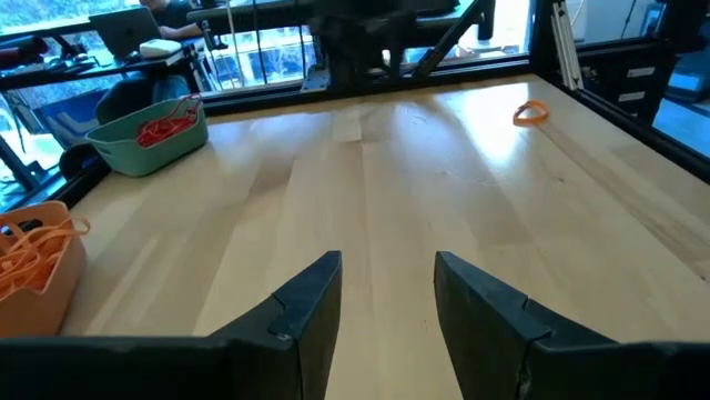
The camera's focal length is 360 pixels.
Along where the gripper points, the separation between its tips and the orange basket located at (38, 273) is 0.165 meters.
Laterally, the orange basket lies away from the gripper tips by 0.282 meters to the left.
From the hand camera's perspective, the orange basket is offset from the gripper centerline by 0.103 meters down.
